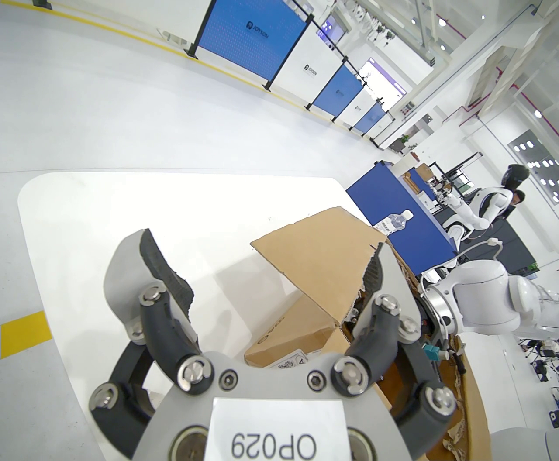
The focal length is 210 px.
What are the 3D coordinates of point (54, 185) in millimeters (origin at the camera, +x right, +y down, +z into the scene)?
(-275, -63, 248)

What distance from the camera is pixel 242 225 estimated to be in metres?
0.425

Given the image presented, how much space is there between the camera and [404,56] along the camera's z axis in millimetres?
5161

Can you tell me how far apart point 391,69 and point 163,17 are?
6.093 meters

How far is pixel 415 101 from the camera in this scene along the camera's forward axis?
16.922 ft

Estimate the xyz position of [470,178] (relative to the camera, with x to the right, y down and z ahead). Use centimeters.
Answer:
(551.2, -154.8, 546.4)

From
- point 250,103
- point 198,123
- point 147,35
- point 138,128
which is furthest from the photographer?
point 250,103

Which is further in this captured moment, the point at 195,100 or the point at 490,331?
the point at 195,100

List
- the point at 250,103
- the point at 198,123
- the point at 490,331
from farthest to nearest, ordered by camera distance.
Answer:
the point at 250,103
the point at 198,123
the point at 490,331

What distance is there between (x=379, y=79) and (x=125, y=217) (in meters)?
7.629

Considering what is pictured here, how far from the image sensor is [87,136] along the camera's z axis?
1015mm

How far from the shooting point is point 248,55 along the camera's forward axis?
2692 mm

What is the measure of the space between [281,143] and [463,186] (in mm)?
5171

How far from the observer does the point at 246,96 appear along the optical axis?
2678 mm

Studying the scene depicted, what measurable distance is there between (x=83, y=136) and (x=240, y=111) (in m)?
1.700

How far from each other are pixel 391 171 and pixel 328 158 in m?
2.265

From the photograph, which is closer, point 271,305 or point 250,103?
point 271,305

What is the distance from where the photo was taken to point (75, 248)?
0.230 metres

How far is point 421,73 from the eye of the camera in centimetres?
511.6

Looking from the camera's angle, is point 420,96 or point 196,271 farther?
point 420,96

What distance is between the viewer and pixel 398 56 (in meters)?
5.231

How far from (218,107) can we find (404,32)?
5807 mm

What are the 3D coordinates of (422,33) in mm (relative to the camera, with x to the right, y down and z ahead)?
(3527, -4700, 4404)
